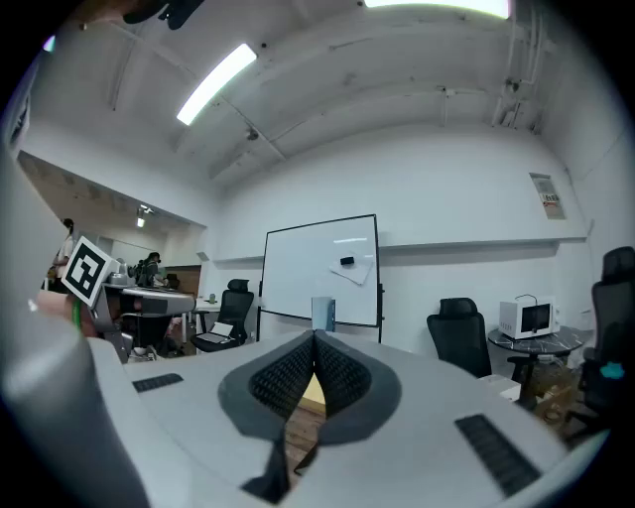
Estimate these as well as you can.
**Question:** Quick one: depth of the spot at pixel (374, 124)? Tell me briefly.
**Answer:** The depth of the spot at pixel (374, 124) is 1465 mm.

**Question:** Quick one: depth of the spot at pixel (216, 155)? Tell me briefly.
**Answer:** The depth of the spot at pixel (216, 155) is 2102 mm.

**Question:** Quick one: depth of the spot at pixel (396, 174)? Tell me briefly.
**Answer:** The depth of the spot at pixel (396, 174) is 1299 mm.

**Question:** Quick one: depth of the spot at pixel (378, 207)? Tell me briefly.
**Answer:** The depth of the spot at pixel (378, 207) is 1319 mm.

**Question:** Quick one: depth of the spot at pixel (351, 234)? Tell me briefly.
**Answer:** The depth of the spot at pixel (351, 234) is 1222 mm.

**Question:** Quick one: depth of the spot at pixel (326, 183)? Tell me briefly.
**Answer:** The depth of the spot at pixel (326, 183) is 1647 mm.

